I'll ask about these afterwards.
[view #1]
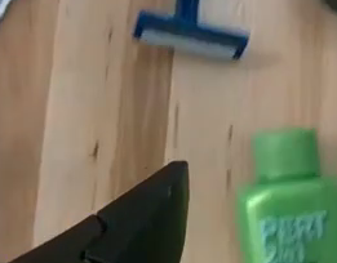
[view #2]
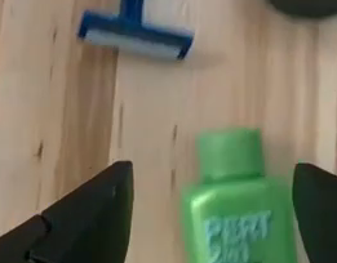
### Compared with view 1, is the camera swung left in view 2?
no

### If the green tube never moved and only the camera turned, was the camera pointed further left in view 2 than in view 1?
no

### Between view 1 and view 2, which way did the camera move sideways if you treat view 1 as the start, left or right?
right

